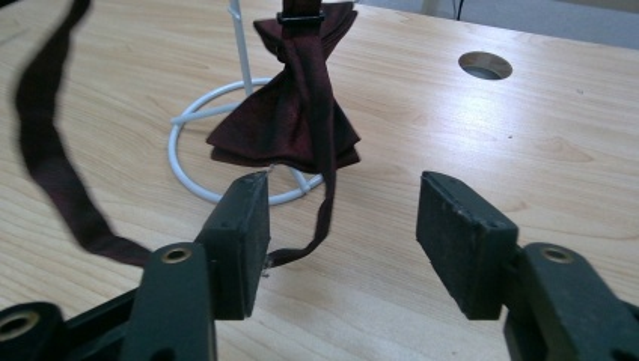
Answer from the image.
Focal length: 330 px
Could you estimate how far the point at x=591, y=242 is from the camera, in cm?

19.4 cm.

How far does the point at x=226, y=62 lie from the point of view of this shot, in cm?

31.8 cm.

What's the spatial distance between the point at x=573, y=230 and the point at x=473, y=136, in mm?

91 mm.

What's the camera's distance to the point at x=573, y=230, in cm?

19.9 cm.

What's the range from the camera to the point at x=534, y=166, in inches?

9.1 in.

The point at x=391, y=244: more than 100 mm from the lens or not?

Yes.

